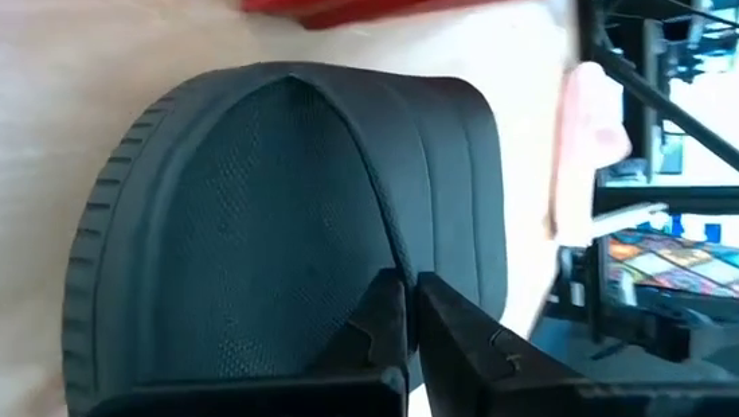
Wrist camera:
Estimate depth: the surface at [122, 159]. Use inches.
3.7 in
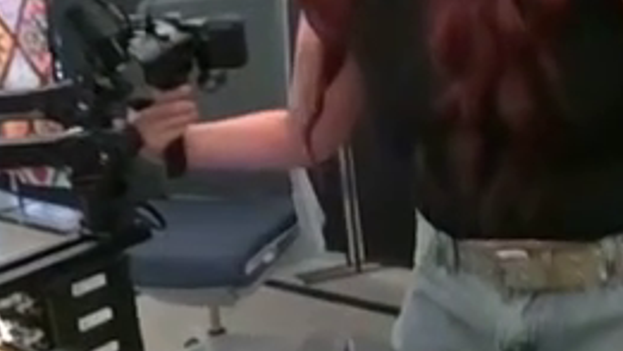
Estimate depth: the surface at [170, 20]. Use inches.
38.5 in
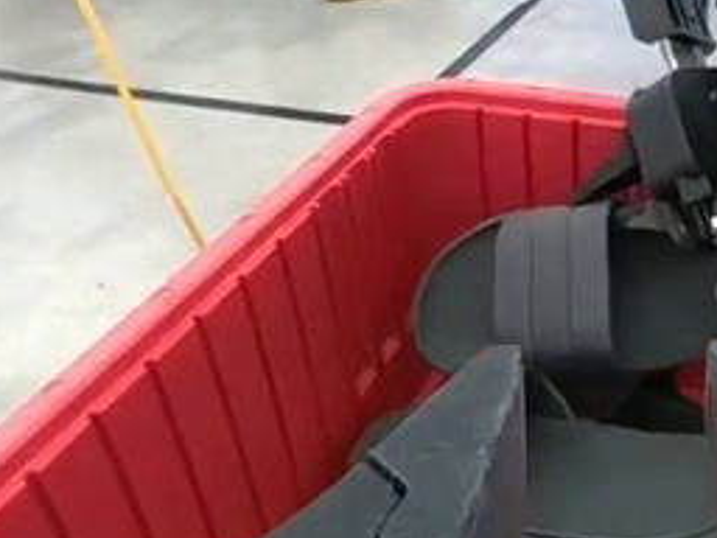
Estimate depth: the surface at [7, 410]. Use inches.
79.6 in
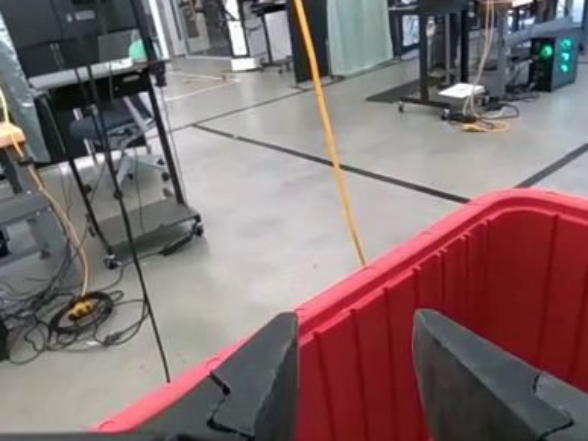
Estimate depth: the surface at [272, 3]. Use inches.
238.3 in
